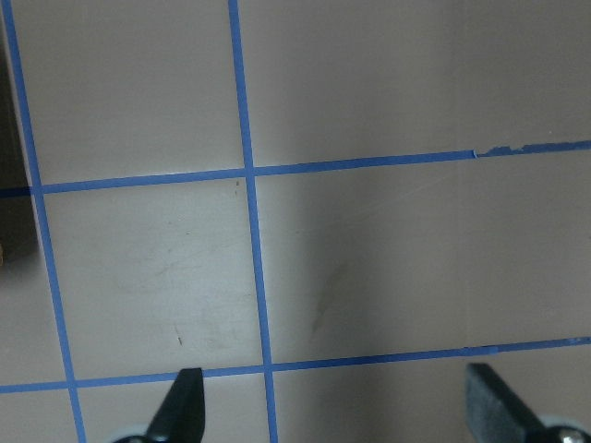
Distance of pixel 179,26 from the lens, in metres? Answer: 0.455
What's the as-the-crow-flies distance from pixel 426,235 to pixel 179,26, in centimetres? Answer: 35.9
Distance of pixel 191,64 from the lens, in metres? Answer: 0.462
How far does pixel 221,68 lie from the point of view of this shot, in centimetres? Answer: 46.4
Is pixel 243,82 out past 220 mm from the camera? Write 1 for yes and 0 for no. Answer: 1
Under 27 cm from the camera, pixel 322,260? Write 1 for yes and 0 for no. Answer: 0
